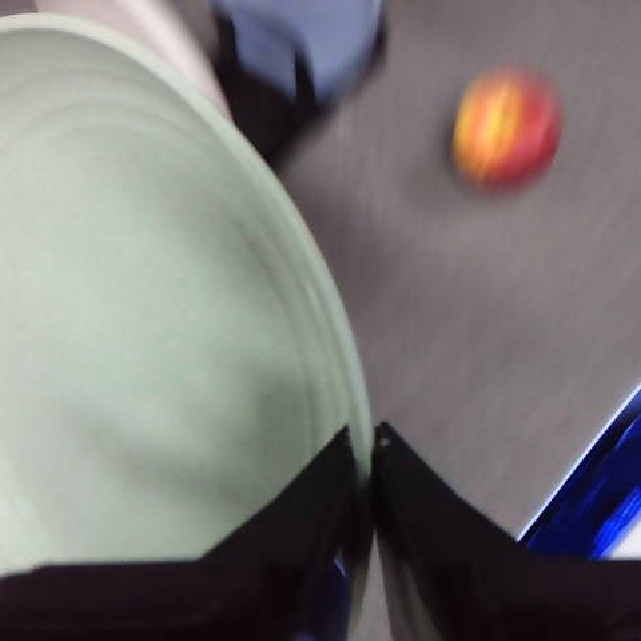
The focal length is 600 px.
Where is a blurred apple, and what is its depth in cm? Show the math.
Location: (505, 130)
Opposite edges: (456, 120), (557, 140)
Span in pixels = √((557 − 456)² + (140 − 120)²) = 103 px
Physical span ≈ 7.5 cm
Distance = focal length × physical span ÷ span in pixels = 600 × 7.5 ÷ 103 = 43.7 cm
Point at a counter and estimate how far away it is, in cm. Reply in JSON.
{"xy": [465, 335], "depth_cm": 44.2}
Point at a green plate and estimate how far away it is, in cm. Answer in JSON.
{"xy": [116, 335], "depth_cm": 17.8}
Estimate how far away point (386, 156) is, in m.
0.505
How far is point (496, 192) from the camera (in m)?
0.473
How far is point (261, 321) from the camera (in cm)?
15.2
